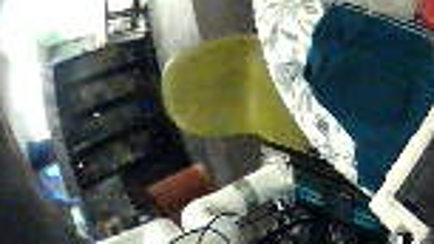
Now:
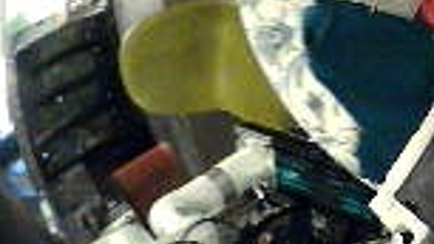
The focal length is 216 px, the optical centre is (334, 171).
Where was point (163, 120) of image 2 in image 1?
[198, 141]
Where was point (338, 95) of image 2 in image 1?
[337, 116]
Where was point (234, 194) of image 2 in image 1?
[256, 203]
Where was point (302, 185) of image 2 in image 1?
[317, 200]
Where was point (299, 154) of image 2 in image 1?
[312, 170]
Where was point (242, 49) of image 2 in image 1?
[270, 80]
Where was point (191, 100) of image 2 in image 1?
[225, 123]
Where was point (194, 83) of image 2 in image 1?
[228, 108]
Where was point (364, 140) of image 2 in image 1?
[359, 153]
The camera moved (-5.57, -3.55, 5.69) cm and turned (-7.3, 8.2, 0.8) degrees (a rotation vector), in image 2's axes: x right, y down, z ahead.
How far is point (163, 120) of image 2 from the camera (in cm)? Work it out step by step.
Match in image 1: (198, 141)
Lens distortion: too large to triangulate
Estimated depth: about 215.1 cm
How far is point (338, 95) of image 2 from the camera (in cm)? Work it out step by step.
Match in image 1: (337, 116)
Lens distortion: small
Corrected for the turn = (337, 116) rotated by (7.3, -8.2, -0.8) degrees = (304, 85)
Disparity in x = 304 - 338 = -34 px
Pixels from centre = 304 - 334 = -30 px
Depth = (focal length * move right - pixels from centre * move ahead) / disparity = (216 * (-5.57) - (-30) * 5.69) / (-34) = (-1203.12 - (-170.7)) / (-34) = -1032.42 / (-34) = 30.4 cm
